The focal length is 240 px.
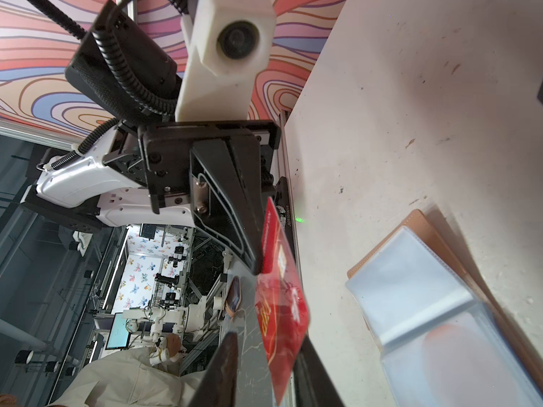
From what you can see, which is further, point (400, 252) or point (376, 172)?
point (376, 172)

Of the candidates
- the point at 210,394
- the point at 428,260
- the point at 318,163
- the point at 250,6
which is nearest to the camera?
the point at 210,394

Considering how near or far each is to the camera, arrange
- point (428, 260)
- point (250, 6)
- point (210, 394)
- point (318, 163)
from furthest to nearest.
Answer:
point (318, 163), point (428, 260), point (250, 6), point (210, 394)

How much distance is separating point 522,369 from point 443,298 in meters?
0.049

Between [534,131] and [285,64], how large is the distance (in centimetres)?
50.4

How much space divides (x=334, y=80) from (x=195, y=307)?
98.8cm

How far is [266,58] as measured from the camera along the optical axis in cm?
12.5

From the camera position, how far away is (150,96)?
0.167 metres

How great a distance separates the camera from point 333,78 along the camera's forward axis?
41.5 cm

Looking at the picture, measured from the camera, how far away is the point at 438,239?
19.2cm

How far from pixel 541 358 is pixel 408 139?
178 mm

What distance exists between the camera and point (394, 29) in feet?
0.966

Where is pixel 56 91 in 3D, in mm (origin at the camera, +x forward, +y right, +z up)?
(584, -532, 260)

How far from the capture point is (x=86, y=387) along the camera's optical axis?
2.533 ft

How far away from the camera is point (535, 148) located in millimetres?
154

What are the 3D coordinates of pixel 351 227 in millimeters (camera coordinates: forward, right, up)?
(299, 98, -27)

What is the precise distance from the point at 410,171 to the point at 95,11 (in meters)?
0.626

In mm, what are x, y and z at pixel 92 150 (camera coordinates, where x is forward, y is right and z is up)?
(287, -217, 60)

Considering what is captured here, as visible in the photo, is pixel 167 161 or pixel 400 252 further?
pixel 400 252

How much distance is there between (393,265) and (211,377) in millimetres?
182

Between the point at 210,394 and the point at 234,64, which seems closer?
the point at 210,394

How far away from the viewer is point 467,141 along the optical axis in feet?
0.629

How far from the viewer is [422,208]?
0.217 metres
